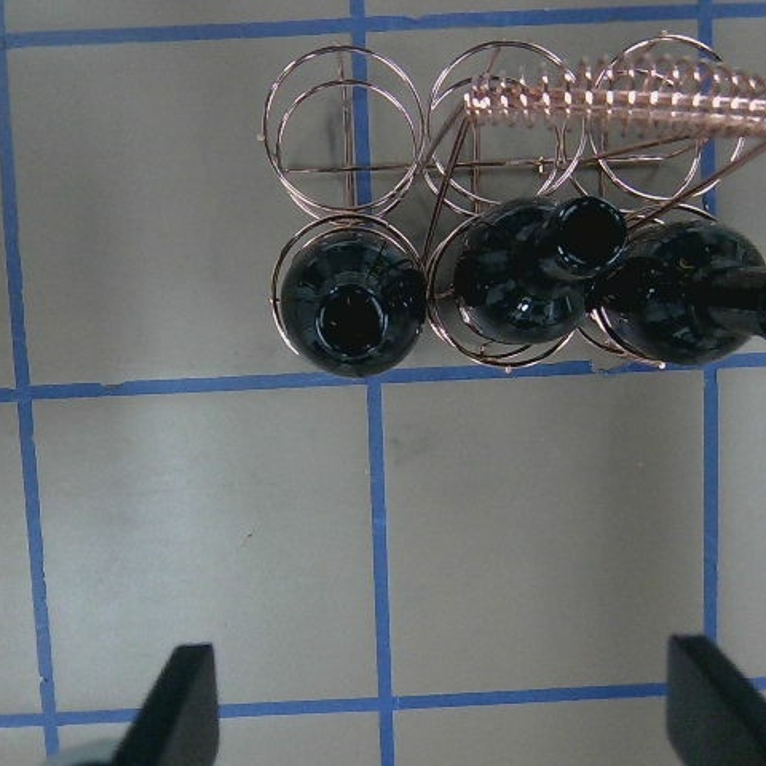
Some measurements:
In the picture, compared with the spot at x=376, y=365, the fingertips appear lower.
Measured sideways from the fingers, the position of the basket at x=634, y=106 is 51 mm right.
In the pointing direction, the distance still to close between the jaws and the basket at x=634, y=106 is 35 mm.
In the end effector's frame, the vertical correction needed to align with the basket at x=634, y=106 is 125 mm up.
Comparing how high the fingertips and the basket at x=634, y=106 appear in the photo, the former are lower.
